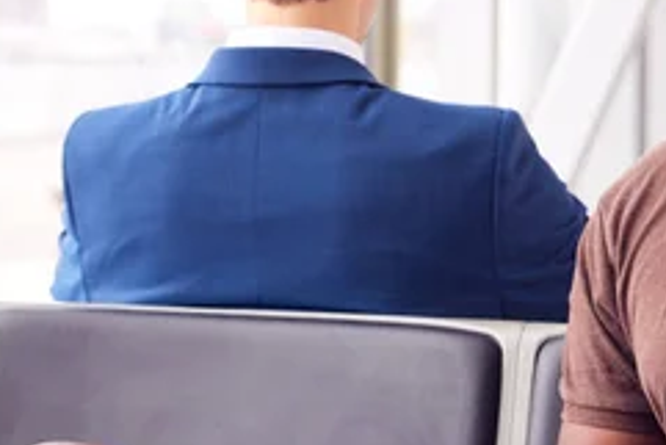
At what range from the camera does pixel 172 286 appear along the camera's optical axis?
264 centimetres

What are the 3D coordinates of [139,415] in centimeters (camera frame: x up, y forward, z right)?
(-24, 254, -24)

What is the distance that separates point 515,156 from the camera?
8.18 ft

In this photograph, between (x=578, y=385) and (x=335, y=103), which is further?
(x=335, y=103)

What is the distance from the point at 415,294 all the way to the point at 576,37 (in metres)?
2.18

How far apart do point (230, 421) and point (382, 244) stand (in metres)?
0.29

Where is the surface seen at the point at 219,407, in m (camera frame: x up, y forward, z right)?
(-0.23, 2.49, -0.14)

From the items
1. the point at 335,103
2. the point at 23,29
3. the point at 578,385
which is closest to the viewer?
the point at 578,385

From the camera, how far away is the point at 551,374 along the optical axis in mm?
2370

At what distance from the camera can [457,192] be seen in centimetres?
248

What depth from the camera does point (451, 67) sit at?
595cm

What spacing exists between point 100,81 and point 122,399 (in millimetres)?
2069

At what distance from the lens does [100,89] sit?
178 inches

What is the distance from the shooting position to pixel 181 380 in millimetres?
2507

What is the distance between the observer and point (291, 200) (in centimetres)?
251

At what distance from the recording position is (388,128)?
2495 mm

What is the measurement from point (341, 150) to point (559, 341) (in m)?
0.36

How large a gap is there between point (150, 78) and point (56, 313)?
225 centimetres

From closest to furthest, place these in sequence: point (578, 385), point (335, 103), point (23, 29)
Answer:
point (578, 385)
point (335, 103)
point (23, 29)

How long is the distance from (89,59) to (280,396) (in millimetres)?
2101

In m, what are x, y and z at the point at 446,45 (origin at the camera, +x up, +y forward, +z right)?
(0.52, 5.98, 0.34)

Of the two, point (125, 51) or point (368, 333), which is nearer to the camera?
point (368, 333)

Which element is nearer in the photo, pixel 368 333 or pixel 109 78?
pixel 368 333
